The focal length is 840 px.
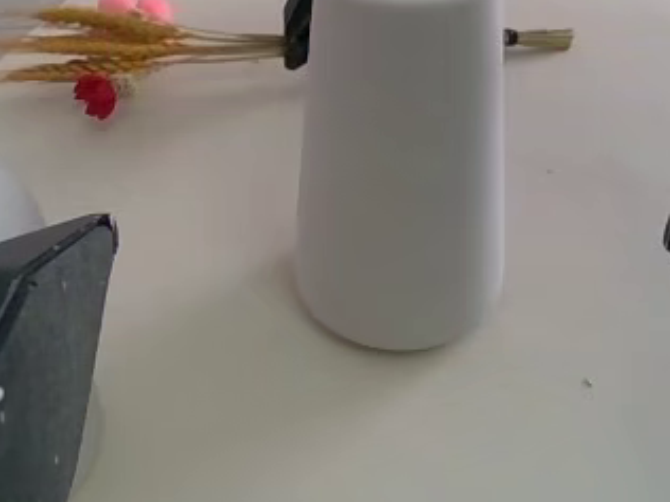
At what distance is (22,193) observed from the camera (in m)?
0.23

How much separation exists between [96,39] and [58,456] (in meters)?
0.38

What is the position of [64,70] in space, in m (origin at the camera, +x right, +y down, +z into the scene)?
(-0.143, -0.096, 0.434)

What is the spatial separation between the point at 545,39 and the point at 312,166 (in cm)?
23.9

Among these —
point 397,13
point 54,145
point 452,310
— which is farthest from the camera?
point 54,145

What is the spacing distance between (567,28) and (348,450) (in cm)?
31.0

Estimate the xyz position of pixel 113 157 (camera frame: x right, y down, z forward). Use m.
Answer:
(-0.107, -0.045, 0.401)

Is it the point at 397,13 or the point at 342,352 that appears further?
the point at 342,352

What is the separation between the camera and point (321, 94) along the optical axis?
0.863 ft

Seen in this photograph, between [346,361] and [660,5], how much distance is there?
33.6cm

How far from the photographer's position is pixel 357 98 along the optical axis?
25.4 cm

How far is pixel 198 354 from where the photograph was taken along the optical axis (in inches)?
12.49

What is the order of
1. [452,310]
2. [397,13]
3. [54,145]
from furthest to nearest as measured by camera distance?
1. [54,145]
2. [452,310]
3. [397,13]

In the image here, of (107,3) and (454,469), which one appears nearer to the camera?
(454,469)

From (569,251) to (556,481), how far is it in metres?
0.11

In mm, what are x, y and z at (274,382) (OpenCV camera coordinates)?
(-22, 47, 308)

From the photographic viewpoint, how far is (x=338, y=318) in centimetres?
30.9

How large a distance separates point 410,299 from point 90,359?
211 mm

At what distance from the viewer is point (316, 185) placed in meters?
0.28

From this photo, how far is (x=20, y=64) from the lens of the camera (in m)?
0.47

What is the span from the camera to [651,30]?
1.586 ft

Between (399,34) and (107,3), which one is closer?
(399,34)

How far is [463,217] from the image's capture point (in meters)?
0.28
